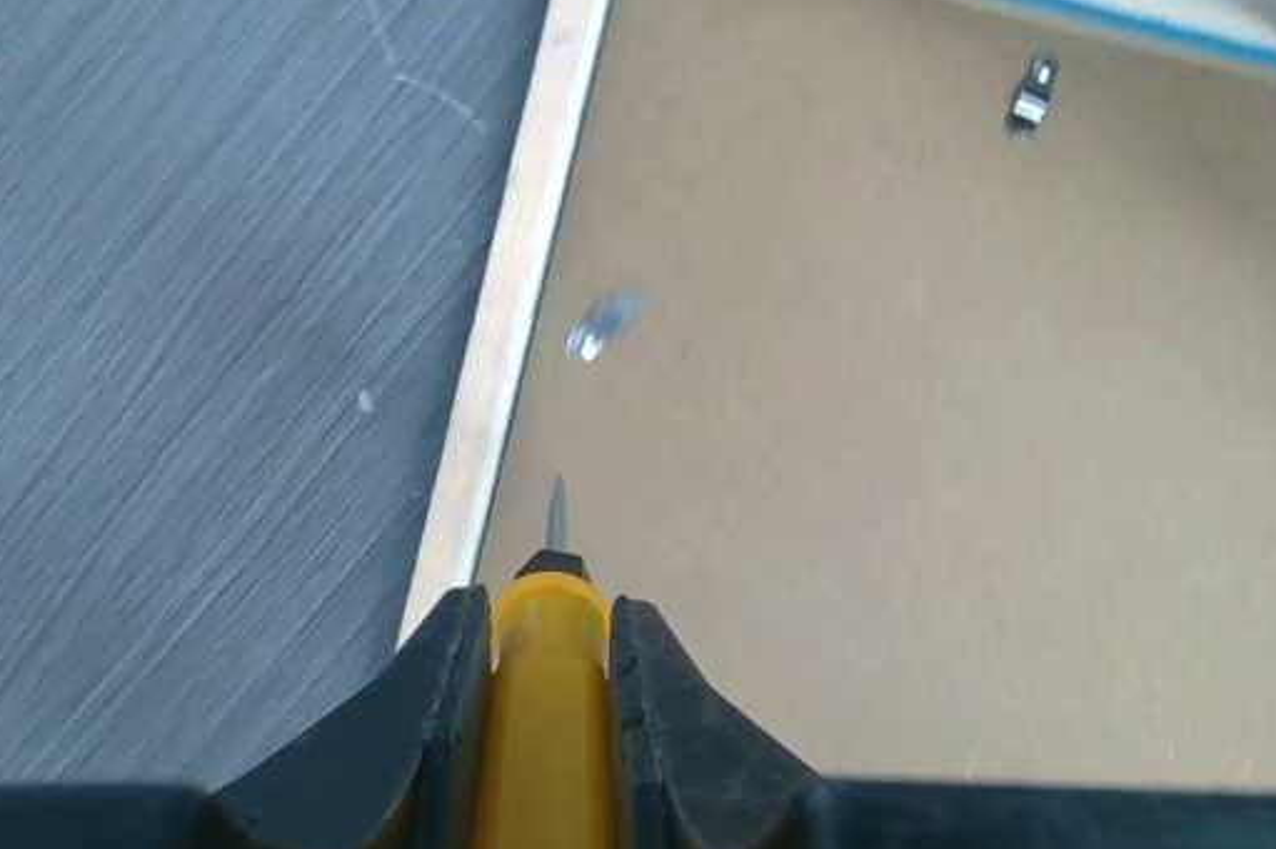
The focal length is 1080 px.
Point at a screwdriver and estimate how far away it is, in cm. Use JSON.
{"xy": [565, 767], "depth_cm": 8.6}
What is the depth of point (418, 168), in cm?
29.1
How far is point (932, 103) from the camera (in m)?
0.286
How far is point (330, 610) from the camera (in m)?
0.295
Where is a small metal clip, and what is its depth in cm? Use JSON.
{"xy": [1035, 91], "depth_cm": 28.4}
